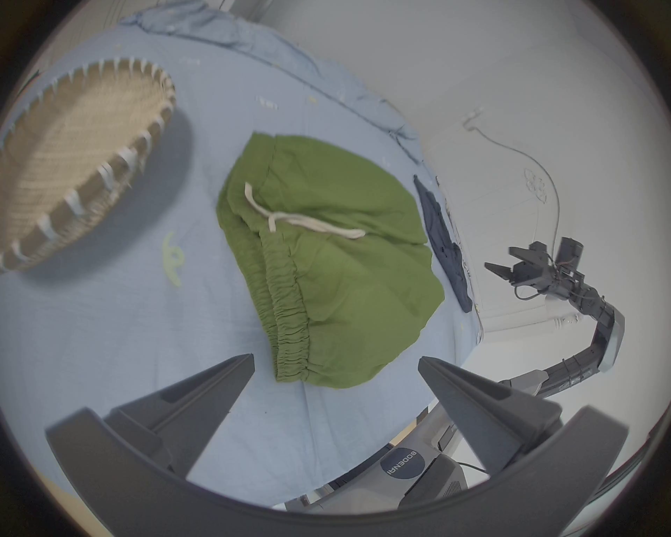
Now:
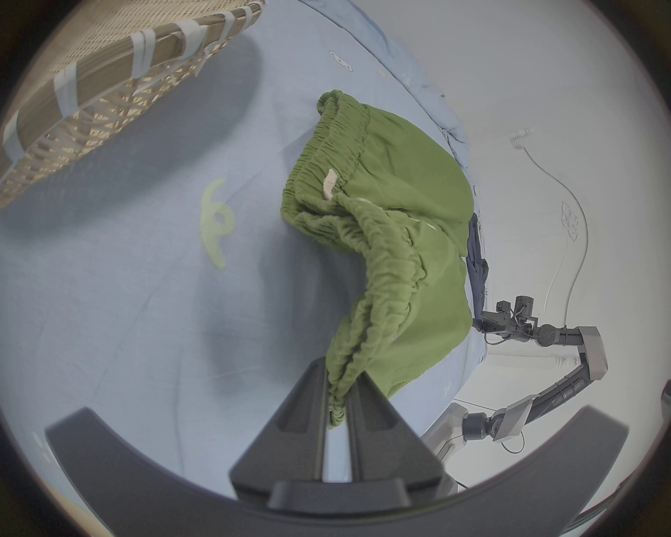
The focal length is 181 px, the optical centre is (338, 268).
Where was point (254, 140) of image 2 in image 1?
[191, 198]
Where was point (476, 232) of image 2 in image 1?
[441, 219]
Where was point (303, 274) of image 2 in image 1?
[237, 284]
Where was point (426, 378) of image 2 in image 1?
[397, 365]
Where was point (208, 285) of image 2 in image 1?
[172, 298]
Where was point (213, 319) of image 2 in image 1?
[177, 319]
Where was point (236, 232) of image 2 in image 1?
[186, 262]
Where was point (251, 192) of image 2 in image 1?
[193, 235]
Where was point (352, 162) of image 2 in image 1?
[252, 198]
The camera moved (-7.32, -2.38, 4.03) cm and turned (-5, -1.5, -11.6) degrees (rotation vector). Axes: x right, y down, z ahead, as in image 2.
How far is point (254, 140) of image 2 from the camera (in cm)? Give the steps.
Same point in image 1: (191, 198)
Lens distortion: too large to triangulate
Estimated depth: about 11.0 cm
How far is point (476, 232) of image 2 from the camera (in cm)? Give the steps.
Same point in image 1: (441, 219)
Lens distortion: too large to triangulate
Estimated depth: about 65.2 cm
